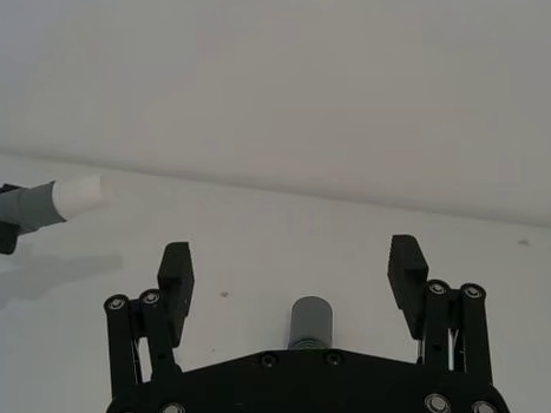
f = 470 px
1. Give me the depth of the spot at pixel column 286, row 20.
It's about 36.2 centimetres away.
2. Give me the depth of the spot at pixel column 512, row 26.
It's about 33.0 centimetres away.
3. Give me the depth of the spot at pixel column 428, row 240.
It's about 39.9 centimetres away.
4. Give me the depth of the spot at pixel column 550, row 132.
It's about 36.9 centimetres away.
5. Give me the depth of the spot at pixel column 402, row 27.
It's about 34.6 centimetres away.
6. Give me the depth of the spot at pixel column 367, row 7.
It's about 34.3 centimetres away.
